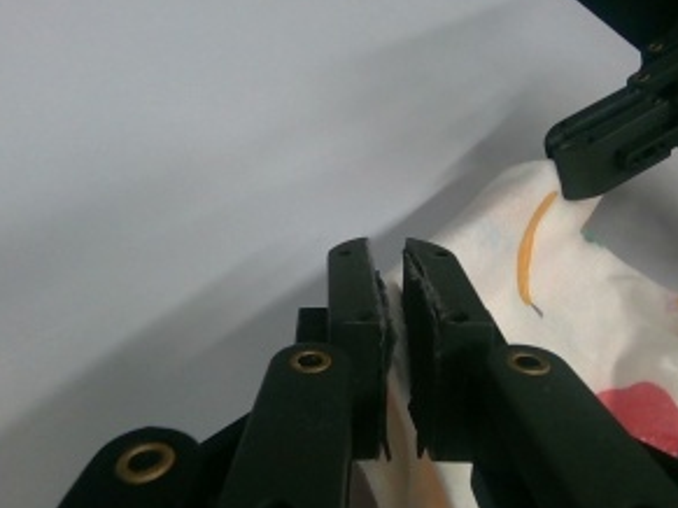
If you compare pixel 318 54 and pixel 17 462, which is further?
pixel 318 54

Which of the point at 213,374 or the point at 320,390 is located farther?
the point at 213,374

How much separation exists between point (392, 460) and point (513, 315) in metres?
0.082

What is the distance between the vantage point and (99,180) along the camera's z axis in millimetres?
152

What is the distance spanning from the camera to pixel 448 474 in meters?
0.091

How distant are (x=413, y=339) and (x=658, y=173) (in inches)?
11.23

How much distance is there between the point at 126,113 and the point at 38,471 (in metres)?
0.114

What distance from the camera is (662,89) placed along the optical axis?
0.188 meters

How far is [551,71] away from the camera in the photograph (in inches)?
12.57

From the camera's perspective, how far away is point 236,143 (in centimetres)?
18.3

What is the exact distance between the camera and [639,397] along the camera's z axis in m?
0.170

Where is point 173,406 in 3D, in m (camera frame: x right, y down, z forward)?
(-0.041, 0.037, 0.125)

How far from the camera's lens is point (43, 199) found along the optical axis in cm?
14.1

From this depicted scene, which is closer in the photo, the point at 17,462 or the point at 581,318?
the point at 17,462

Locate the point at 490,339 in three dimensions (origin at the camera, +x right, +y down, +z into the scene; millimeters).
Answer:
(23, 13, 76)

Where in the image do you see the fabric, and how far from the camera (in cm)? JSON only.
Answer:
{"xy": [604, 308], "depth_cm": 18.3}

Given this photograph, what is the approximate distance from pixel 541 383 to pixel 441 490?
37 mm

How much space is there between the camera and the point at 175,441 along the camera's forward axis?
60mm
